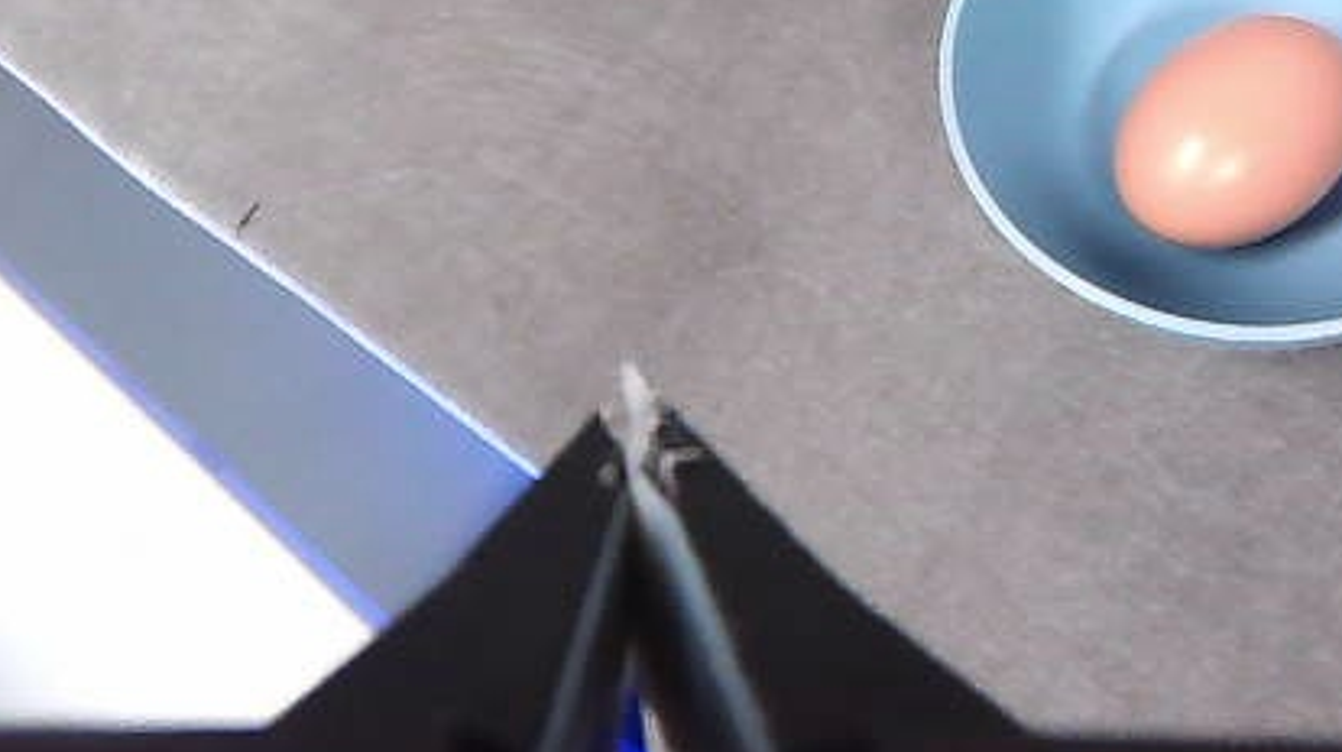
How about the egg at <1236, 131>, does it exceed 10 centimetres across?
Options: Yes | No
No
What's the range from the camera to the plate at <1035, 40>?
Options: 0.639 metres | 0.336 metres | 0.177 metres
0.336 metres
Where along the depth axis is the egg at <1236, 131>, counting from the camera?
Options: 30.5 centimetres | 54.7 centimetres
30.5 centimetres
